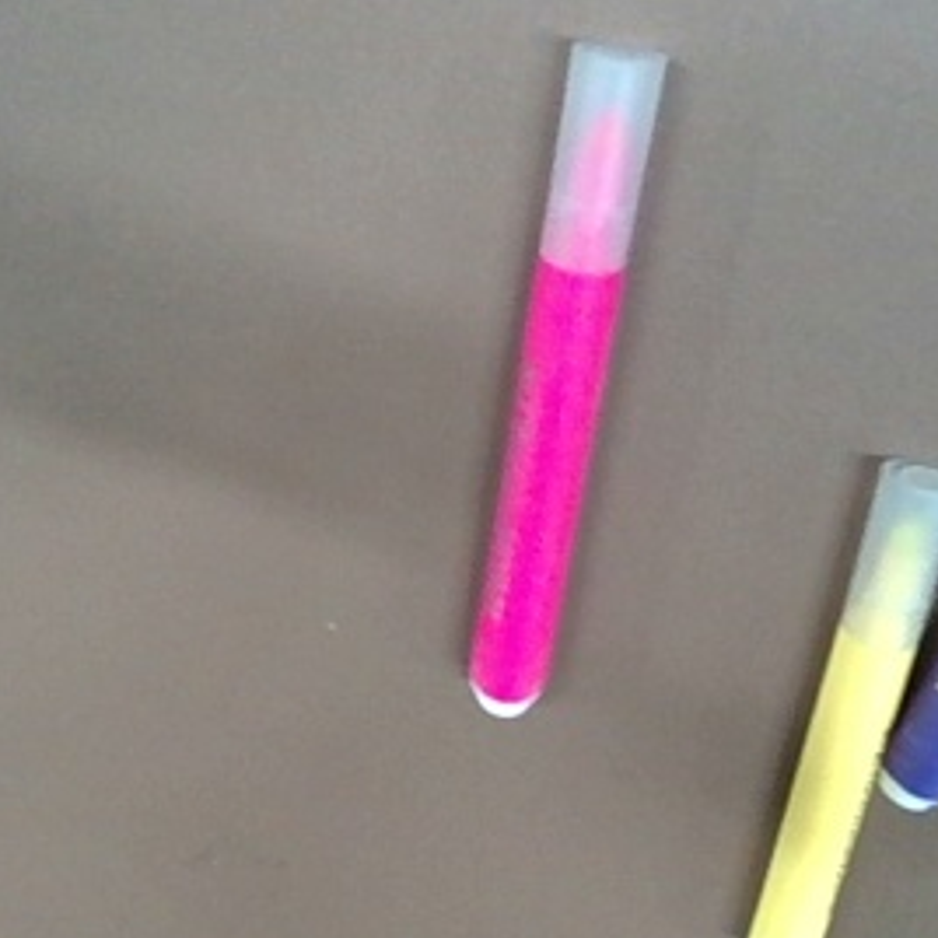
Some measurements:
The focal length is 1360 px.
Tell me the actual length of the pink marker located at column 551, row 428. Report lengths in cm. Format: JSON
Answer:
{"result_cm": 13.0}
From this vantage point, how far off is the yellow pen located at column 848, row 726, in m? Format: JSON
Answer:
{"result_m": 0.275}
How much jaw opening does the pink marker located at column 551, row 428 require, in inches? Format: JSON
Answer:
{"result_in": 0.6}
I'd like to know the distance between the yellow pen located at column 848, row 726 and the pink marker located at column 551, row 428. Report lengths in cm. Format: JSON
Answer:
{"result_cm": 8.8}
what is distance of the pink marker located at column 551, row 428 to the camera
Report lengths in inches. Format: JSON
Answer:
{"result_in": 9.8}
